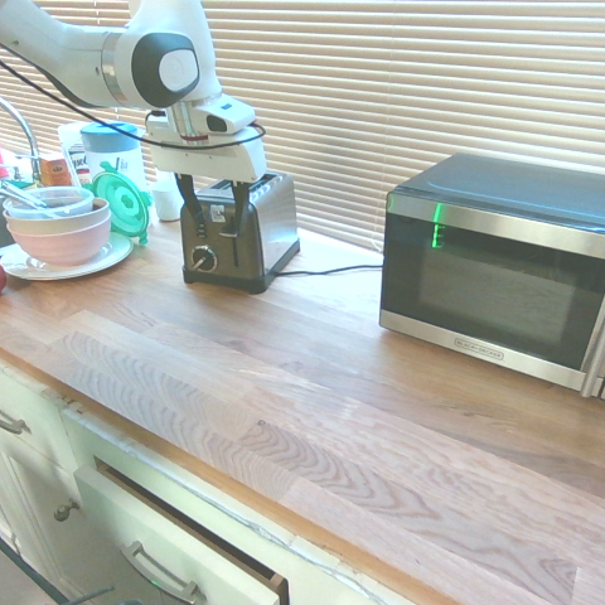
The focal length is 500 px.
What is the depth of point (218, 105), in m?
0.71
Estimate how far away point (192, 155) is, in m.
0.77
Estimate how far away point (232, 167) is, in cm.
75.3
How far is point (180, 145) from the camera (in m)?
0.77
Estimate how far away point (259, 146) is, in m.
0.74
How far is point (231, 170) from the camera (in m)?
0.76
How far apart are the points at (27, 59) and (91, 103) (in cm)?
8.5
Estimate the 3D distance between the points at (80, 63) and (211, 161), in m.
0.21
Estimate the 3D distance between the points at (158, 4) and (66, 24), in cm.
11.6
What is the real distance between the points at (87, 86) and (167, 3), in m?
0.14
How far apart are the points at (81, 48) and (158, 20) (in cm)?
9.9
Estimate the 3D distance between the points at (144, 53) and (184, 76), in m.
0.06
